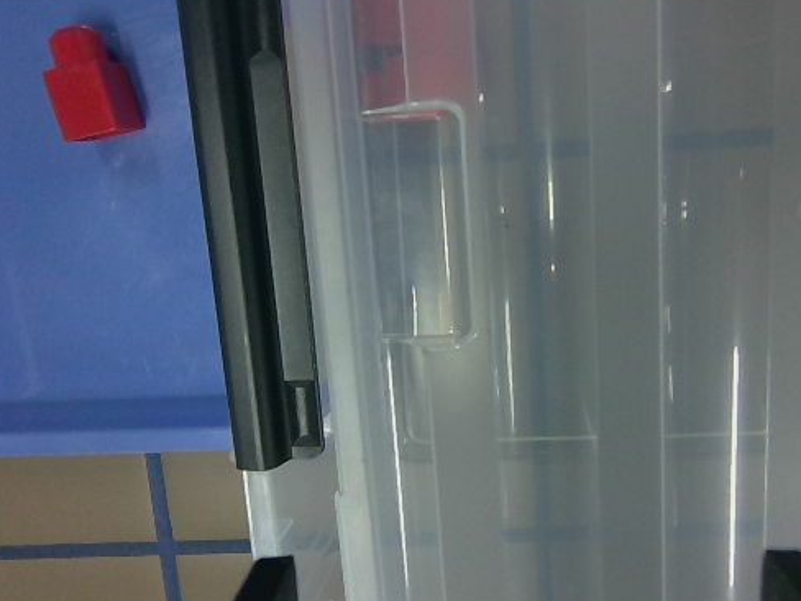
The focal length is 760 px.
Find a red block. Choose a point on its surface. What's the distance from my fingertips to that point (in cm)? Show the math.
Where the fingertips would meet: pixel (524, 570), depth ≈ 16.0 cm
Red block: pixel (87, 84), depth ≈ 40.1 cm
Forward = object depth - fingertip depth = 40.1 - 16.0 = 24.1 cm
Right of the fingertips ≈ -21.2 cm
Down from the fingertips ≈ -17.0 cm
Straight-line distance = sqrt(forward^2 + right^2 + down^2) = sqrt(24.1^2 + (-21.2)^2 + (-17.0)^2) = 36.3 cm
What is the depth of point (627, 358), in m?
0.45
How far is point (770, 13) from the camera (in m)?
0.40
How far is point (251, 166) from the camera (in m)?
0.26
